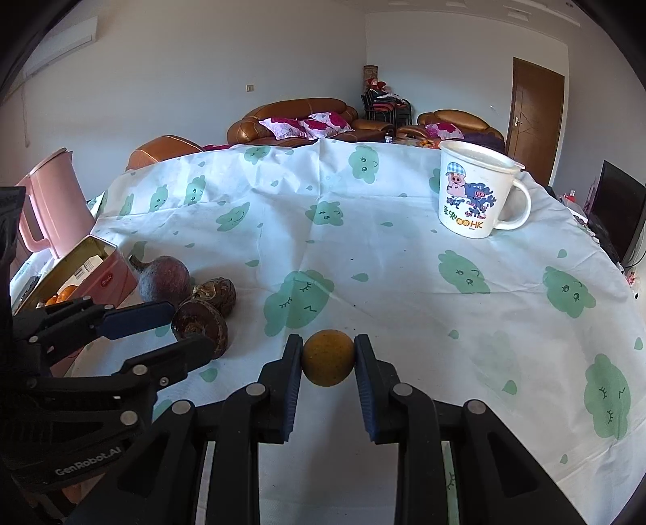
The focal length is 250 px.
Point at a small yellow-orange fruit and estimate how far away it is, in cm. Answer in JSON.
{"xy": [328, 358], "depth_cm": 10.4}
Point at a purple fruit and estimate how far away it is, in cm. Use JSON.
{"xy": [164, 280], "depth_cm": 16.1}
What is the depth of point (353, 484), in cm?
9.2
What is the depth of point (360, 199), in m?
0.32
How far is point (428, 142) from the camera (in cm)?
183.2
